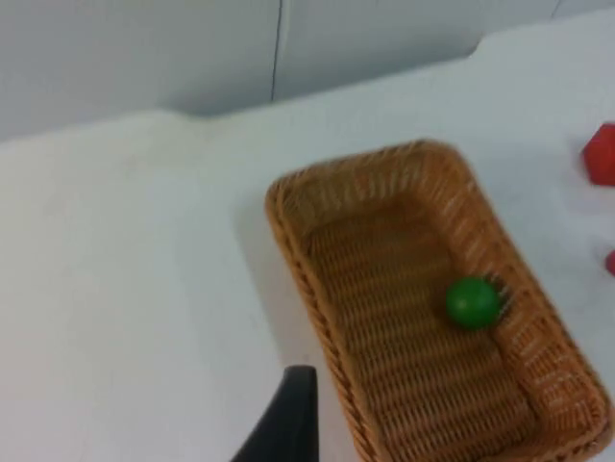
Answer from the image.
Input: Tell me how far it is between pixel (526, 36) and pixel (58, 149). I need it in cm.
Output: roughly 62.7 centimetres
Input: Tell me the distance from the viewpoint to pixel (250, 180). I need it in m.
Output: roughly 0.613 metres
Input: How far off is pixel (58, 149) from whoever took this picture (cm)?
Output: roughly 60.8 centimetres
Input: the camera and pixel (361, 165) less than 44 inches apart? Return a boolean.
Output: true
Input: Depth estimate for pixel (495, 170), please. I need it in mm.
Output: roughly 662 millimetres
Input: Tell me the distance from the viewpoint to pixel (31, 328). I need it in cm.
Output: roughly 49.3 centimetres
